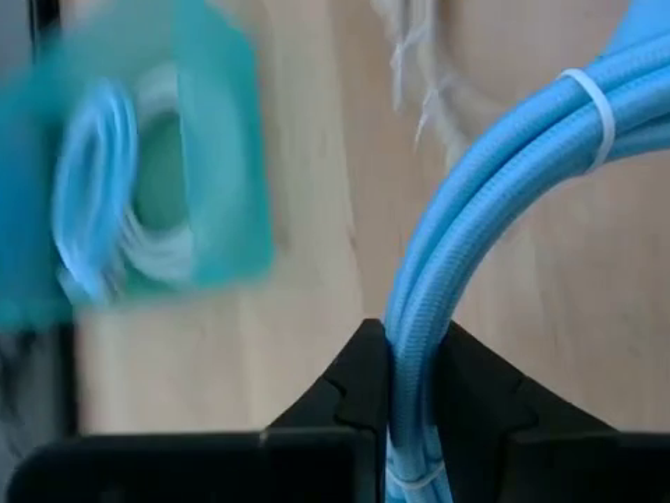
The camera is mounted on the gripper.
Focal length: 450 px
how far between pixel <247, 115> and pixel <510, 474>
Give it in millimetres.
approximately 266 mm

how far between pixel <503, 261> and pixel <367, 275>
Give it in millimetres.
approximately 74 mm

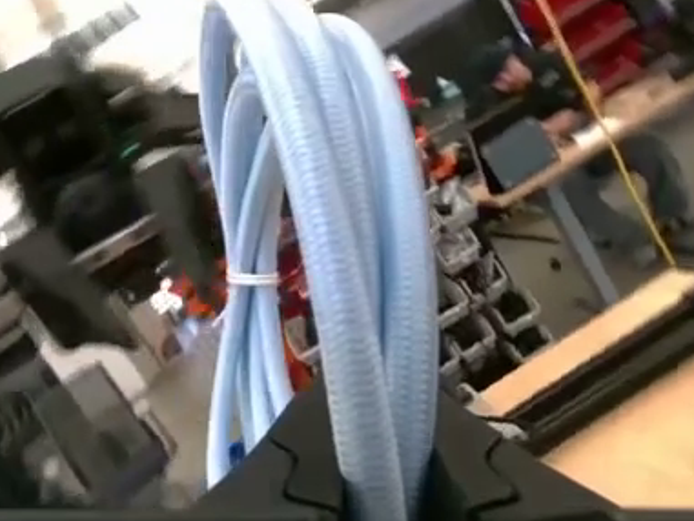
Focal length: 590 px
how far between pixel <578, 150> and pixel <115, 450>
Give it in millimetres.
approximately 2817 mm

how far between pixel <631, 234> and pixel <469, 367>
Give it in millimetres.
approximately 1333 mm

